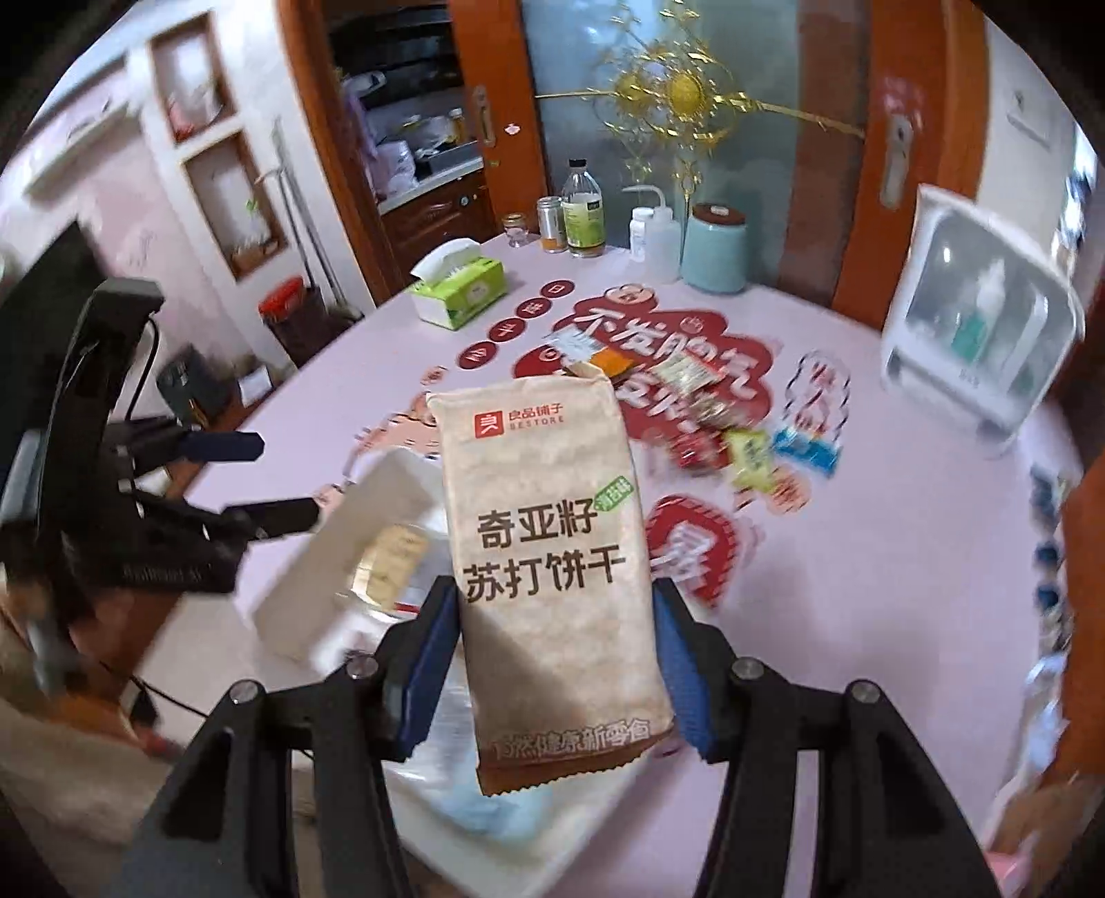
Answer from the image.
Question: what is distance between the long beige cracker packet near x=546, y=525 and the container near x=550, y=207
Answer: 75.8 centimeters.

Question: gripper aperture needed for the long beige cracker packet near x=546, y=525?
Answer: 5.8 centimeters.

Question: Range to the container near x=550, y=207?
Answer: 68.0 centimeters.

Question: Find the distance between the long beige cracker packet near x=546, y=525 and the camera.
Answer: 12.8 centimeters.

